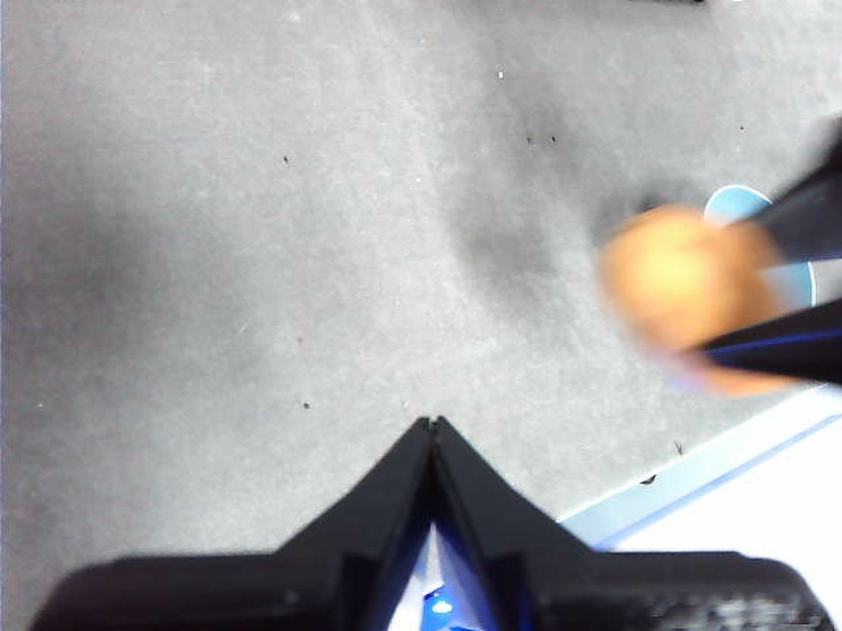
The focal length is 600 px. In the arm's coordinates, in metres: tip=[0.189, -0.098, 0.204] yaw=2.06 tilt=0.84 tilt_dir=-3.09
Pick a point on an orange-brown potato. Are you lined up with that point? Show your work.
Orange-brown potato: at (682, 276)
Going straight down, the gripper lands at: (262, 517)
Gap right in the image: about 0.117 m
Gap up in the image: about 0.078 m
Image right, in the arm's axes = (cos(yaw), sin(yaw)) = (cos(2.06), sin(2.06)) = (-0.470, 0.883)
Image up, in the arm's axes = (-sin(yaw), cos(yaw)) = (-0.883, -0.470)
Move = gap right * image right + gap up * image up = 0.117 * (-0.470, 0.883) + 0.078 * (-0.883, -0.470) = (-0.124, 0.067) m
New position = tip + move = (0.189, -0.098) + (-0.124, 0.067) = (0.065, -0.031) m
Distance to move = sqrt((-0.124)^2 + 0.067^2) = 0.141 m
Lined up (within 0.02 m)? 0.141 >= 0.02, so no
